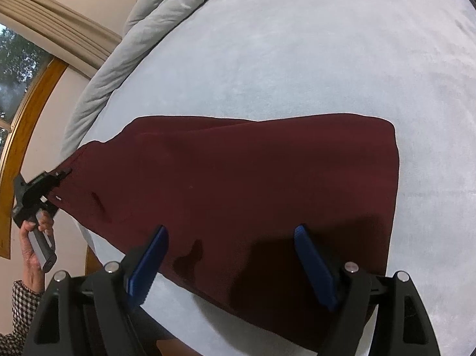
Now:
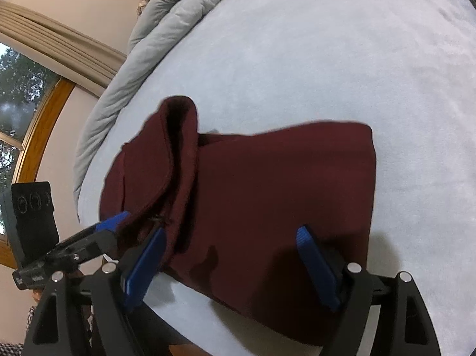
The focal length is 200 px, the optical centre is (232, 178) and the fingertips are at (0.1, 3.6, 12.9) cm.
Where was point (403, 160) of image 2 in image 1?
[421, 166]
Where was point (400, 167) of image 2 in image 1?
[418, 172]
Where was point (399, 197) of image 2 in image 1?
[417, 203]
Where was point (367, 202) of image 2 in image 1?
[390, 204]
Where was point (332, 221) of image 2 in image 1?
[350, 221]
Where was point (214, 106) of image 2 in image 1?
[215, 92]
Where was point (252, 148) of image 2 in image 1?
[259, 134]
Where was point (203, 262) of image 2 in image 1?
[188, 254]
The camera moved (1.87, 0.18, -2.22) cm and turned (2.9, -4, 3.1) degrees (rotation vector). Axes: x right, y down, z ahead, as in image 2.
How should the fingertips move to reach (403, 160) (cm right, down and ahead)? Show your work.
Same point in image 1: (421, 166)
Lens distortion: too large to triangulate
Depth by eye ≈ 11.4 cm
Right of the camera ≈ 13.5 cm
Down from the camera ≈ -1.4 cm
Offset = (right, down, depth) - fingertips = (13.5, -1.4, 11.4) - (0.1, 3.6, 12.9) = (13.4, -5.0, -1.5) cm
Between the fingers? no
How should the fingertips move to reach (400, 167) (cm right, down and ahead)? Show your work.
Same point in image 1: (418, 172)
Lens distortion: too large to triangulate
Depth by eye ≈ 11.5 cm
Right of the camera ≈ 13.1 cm
Down from the camera ≈ -0.9 cm
Offset = (right, down, depth) - fingertips = (13.1, -0.9, 11.5) - (0.1, 3.6, 12.9) = (13.0, -4.5, -1.4) cm
Between the fingers? no
